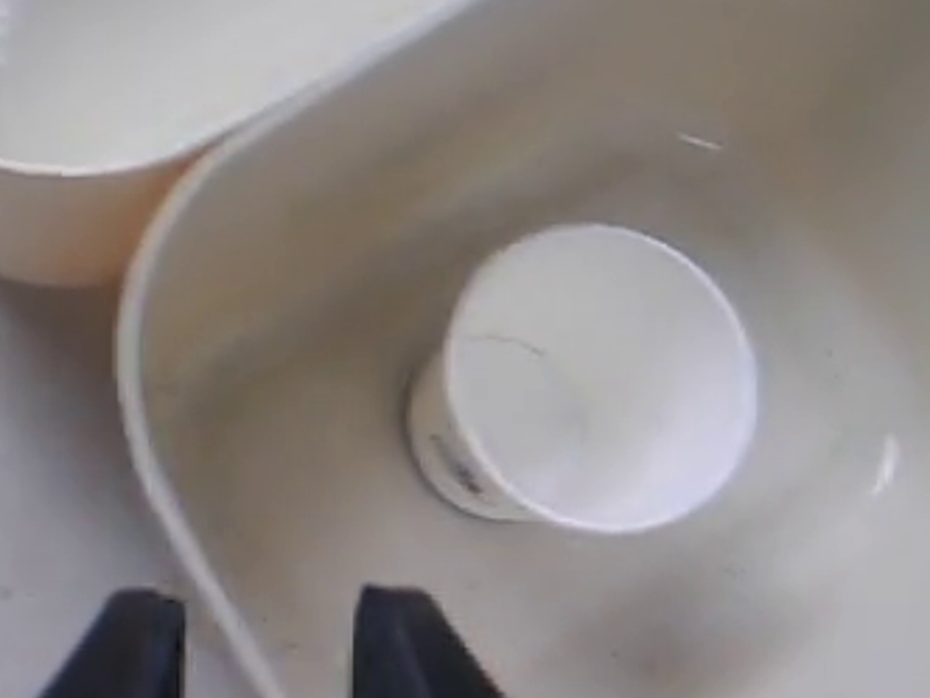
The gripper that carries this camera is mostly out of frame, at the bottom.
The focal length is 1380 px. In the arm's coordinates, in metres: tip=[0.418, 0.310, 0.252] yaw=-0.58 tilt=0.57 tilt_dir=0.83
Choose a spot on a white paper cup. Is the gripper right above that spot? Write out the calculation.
White paper cup: pixel (617, 377)
Spot straight below the gripper: (155, 626)
Offset right in the image ≈ 0.108 m
Offset up in the image ≈ 0.063 m
Image right, in the arm's axes = (cos(yaw), sin(yaw)) = (cos(-0.58), sin(-0.58)) = (0.836, -0.548)
Image up, in the arm's axes = (-sin(yaw), cos(yaw)) = (0.548, 0.836)
Move = offset right × image right + offset up × image up = 0.108 × (0.836, -0.548) + 0.063 × (0.548, 0.836) = (0.125, -0.007) m
Goal = tip + move = (0.418, 0.310) + (0.125, -0.007) = (0.543, 0.303) m
Length of the move = √(0.125² + (-0.007)²) = 0.125 m
Lined up (within 0.02 m)? 0.125 ≥ 0.02, so no
